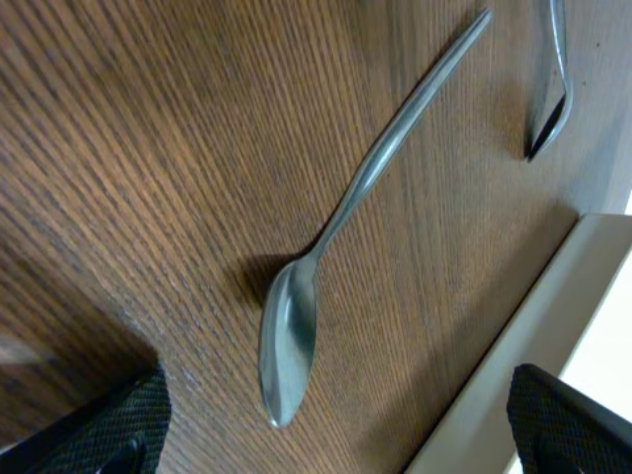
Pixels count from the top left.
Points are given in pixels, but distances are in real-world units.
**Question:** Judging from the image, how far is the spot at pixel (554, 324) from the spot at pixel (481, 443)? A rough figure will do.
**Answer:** 0.09 m

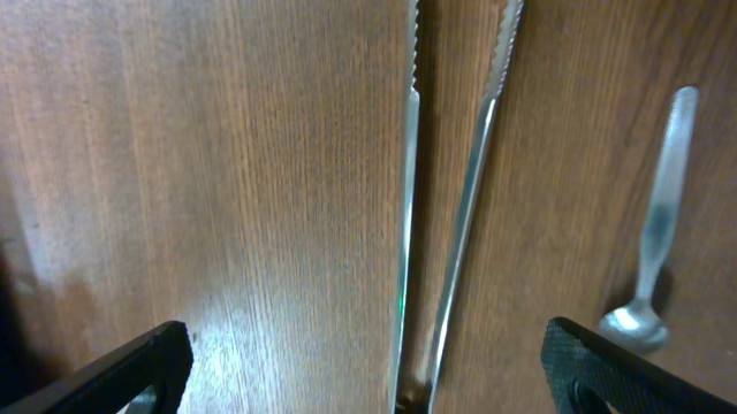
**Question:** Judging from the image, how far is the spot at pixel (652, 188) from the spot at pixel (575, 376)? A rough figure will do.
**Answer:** 0.14 m

